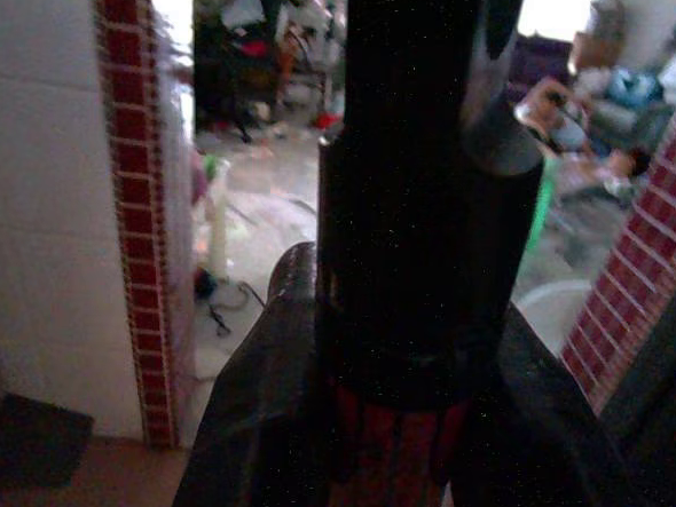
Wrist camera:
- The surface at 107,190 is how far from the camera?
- Its depth is about 69.2 centimeters.
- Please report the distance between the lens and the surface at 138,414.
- I'd estimate 95.2 centimeters.
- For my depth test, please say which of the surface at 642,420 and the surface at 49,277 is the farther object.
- The surface at 642,420 sits farther back.
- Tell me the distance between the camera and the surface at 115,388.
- Roughly 91.4 centimeters.
